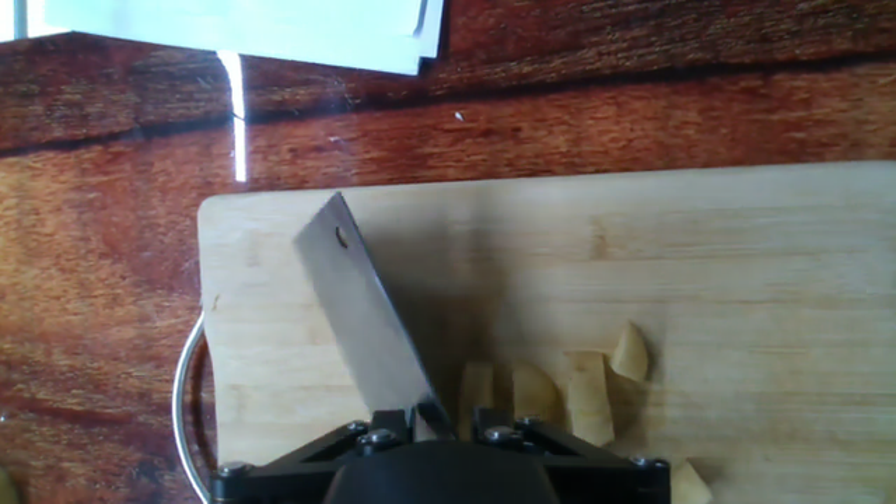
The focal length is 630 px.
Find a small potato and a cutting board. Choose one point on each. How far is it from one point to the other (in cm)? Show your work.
Small potato: at (630, 354), depth ≈ 28.1 cm
Cutting board: at (732, 256), depth ≈ 27.6 cm
Offset across the image ≈ 6.1 cm
Depth offset = 28.1 - 27.6 = 0.5 cm
Total distance = √(offset across the image² + depth offset²) = √(6.1² + 0.5²) = 6.1 cm
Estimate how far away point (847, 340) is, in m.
0.267
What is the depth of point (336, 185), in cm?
33.2
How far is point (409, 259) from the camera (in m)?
0.307
